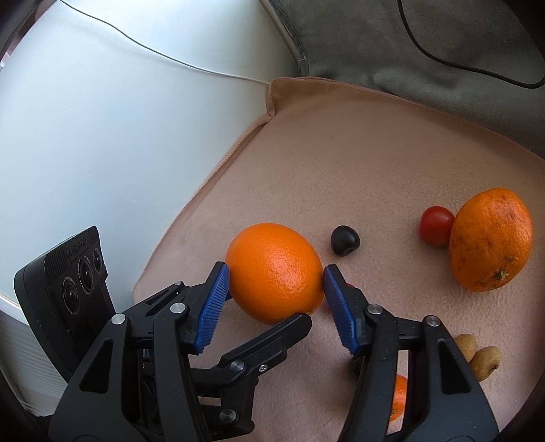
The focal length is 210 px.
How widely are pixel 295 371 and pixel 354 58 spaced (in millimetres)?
346

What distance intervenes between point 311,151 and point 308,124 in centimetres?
5.1

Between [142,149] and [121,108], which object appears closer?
[121,108]

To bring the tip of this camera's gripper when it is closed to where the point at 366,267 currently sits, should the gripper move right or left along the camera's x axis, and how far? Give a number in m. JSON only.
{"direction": "right", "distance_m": 0.072}

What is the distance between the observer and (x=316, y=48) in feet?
0.728

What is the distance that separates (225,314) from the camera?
0.181 m

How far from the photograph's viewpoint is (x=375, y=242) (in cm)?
15.5

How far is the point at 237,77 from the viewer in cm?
24.1

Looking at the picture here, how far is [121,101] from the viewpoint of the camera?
0.164 metres

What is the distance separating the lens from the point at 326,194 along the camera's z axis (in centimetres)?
19.7

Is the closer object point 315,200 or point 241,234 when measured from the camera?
point 241,234

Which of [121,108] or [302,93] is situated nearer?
[121,108]

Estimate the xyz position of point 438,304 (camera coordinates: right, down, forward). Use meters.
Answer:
(0.120, 0.066, 0.107)

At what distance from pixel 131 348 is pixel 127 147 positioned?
0.745 ft

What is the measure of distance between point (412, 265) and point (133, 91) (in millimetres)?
322

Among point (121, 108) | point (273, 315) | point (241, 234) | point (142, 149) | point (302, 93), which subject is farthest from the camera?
point (302, 93)

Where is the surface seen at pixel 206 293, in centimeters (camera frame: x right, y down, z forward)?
(-3.0, 3.5, 8.4)

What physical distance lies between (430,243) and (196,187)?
287 millimetres

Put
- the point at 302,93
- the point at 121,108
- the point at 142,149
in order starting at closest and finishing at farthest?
1. the point at 121,108
2. the point at 142,149
3. the point at 302,93

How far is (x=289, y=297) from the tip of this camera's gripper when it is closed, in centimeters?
2.5

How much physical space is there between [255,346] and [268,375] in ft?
0.275

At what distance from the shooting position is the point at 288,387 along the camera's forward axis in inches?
4.88

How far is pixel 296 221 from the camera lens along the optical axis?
19.9cm

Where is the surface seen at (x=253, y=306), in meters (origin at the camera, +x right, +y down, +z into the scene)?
(-0.012, 0.053, 0.112)

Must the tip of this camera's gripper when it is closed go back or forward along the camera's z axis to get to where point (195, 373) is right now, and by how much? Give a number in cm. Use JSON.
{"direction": "back", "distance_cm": 5.5}

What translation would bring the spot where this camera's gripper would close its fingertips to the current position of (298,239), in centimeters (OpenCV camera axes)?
(1.4, -2.1, -0.3)

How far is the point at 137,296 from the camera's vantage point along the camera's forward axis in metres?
0.261
